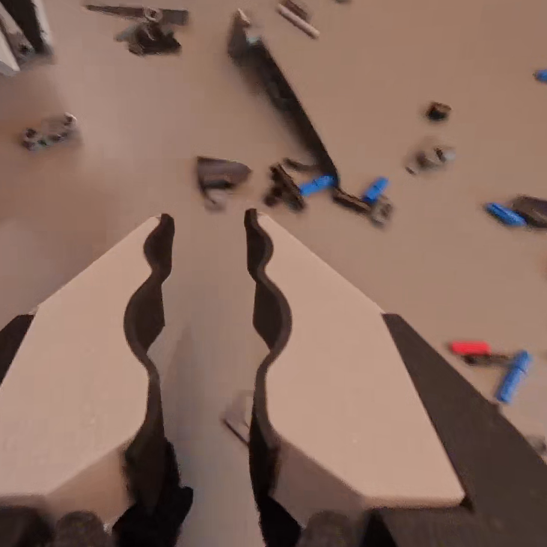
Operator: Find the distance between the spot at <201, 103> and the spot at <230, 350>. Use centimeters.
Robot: 11.2 cm
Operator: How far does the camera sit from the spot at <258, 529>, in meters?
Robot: 0.177 m
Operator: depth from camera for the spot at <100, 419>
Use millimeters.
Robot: 70 mm
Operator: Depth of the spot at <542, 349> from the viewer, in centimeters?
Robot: 22.8 cm
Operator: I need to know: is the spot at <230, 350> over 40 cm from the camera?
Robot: no
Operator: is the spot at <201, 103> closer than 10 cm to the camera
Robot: no
